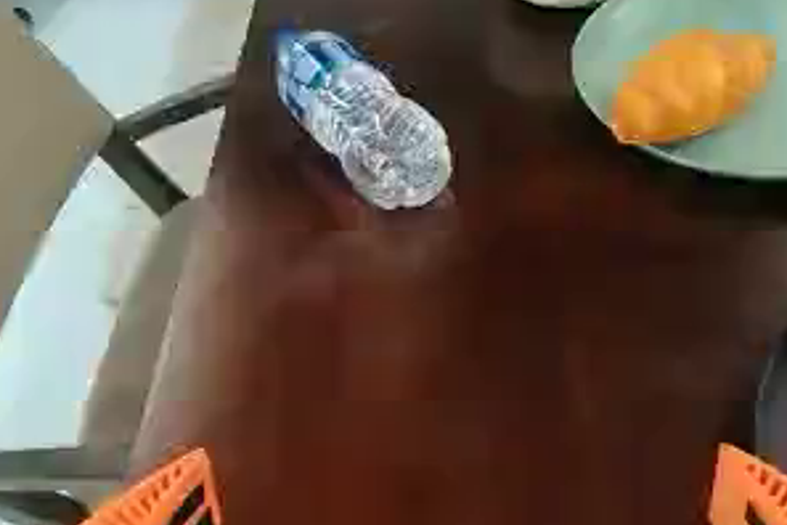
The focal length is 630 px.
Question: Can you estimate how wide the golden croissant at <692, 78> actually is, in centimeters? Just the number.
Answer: 6.5

